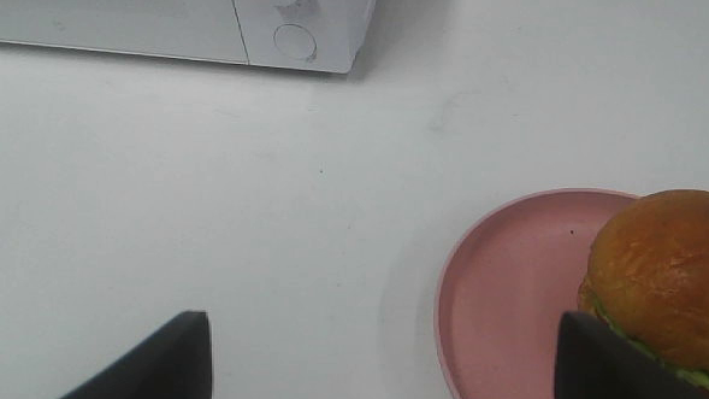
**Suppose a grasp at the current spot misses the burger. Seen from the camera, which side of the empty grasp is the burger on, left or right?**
Right.

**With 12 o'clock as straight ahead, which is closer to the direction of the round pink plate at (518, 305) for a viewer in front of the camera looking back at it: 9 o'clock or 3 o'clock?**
9 o'clock.

